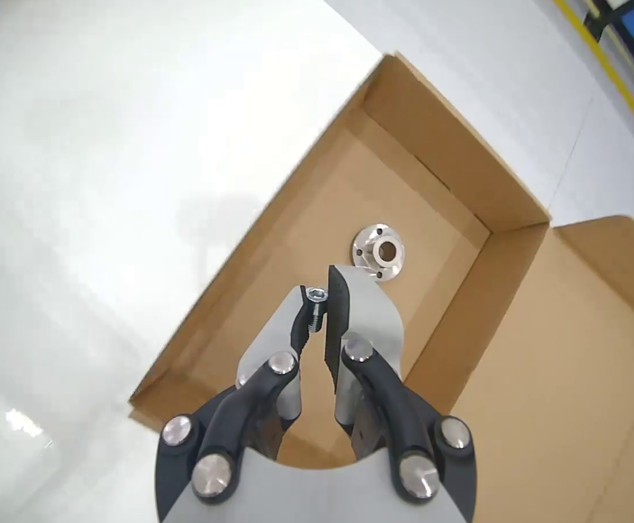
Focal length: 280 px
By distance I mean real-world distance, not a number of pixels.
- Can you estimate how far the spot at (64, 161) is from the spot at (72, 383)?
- ~170 millimeters.
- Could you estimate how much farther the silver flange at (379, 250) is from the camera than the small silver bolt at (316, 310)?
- ~139 millimeters.
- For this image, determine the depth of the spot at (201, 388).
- ~228 millimeters.
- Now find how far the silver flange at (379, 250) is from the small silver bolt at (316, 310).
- ~153 millimeters.
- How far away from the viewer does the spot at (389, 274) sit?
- ~253 millimeters.
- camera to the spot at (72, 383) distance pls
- ~209 millimeters.
